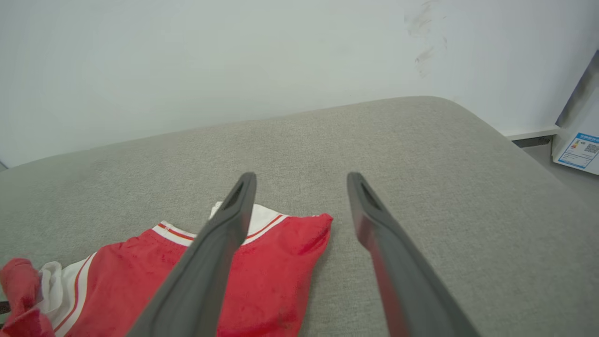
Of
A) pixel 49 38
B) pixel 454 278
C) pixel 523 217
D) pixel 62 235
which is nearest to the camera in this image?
pixel 454 278

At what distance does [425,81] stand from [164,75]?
2.278 feet

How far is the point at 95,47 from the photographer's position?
1.743 feet

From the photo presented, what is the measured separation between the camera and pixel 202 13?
50.2cm

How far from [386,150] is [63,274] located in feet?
1.399

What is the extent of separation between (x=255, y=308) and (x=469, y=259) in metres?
0.196

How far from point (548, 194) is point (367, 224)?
30.8 cm

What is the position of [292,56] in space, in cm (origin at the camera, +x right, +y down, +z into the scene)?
(-1.3, -27.2, 56.7)

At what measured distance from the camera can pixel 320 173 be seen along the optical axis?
30.5 cm

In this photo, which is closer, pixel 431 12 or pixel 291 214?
pixel 291 214

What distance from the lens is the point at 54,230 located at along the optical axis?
29.4cm

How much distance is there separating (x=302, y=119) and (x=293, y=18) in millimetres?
254

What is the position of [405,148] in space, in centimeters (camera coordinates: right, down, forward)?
(15.5, -2.5, 32.8)

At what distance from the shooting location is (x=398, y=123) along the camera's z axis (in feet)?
1.254

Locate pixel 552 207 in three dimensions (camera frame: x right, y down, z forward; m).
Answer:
(0.277, 0.045, 0.233)

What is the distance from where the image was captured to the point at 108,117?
0.648 meters

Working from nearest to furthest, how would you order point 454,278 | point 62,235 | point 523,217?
point 454,278 → point 523,217 → point 62,235

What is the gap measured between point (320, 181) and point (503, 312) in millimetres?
207

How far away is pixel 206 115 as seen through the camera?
65.4 cm

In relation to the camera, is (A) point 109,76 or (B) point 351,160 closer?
(B) point 351,160

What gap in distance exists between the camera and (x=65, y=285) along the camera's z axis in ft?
0.762

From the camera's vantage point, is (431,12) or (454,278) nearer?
(454,278)

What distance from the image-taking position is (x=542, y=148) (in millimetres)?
714
